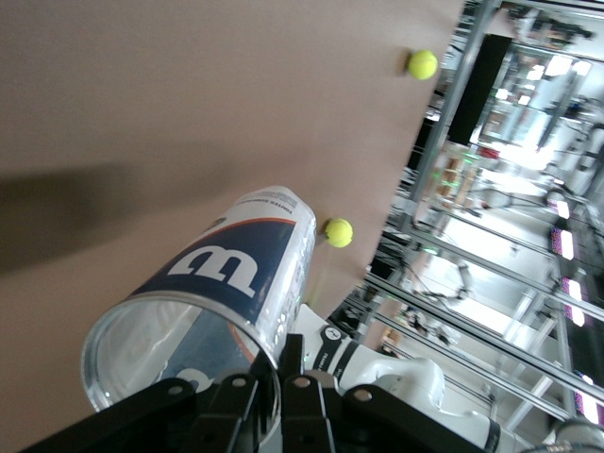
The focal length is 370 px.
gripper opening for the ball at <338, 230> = 6.3 cm
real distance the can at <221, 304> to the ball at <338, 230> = 72.5 cm
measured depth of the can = 12.8 cm
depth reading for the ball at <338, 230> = 84.6 cm
